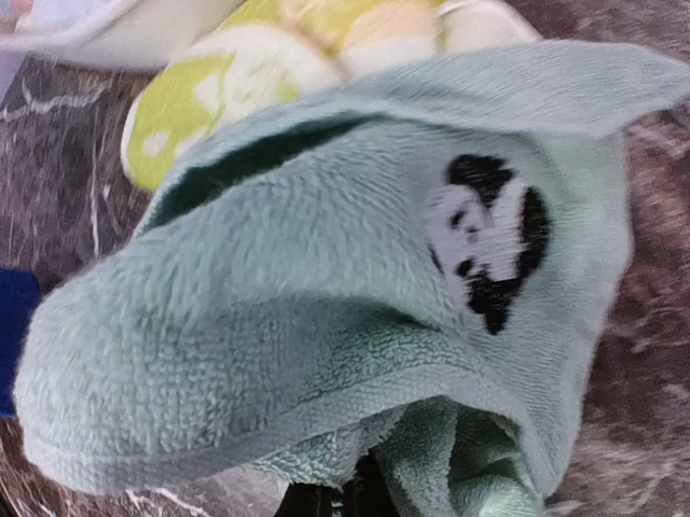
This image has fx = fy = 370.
### What's the distance to pixel column 334, row 72 from the camera position? Use inches. Leave out the unit.
5.1

### Please report the distance between the lens and pixel column 215, row 43. Use inches. Leave out the unit.
6.3

### Quick check: how far is pixel column 541, row 52 from pixel column 530, row 173? Use inches. Leave out the unit.
1.8

### Which is nearer to us in this shot, pixel column 541, row 52 or pixel column 268, row 359?
pixel column 268, row 359

### which one is more distant pixel column 326, row 379 or pixel column 483, row 169
pixel column 483, row 169

### Distance of pixel column 530, row 173 from the lens? Use inches. Leave out the unit.
4.5

### What's the distance between pixel column 334, row 72 and pixel column 326, row 379? Use inches. Leave out the unit.
4.3

